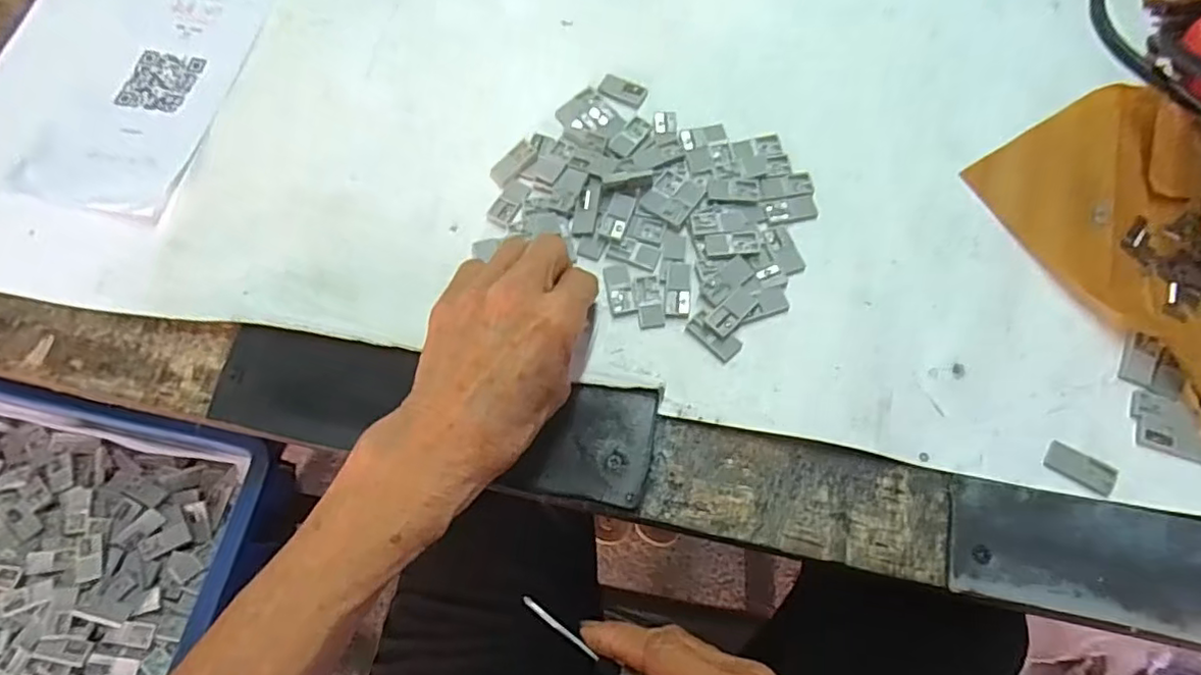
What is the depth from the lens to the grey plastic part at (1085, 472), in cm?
28.8
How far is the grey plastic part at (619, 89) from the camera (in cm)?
37.0
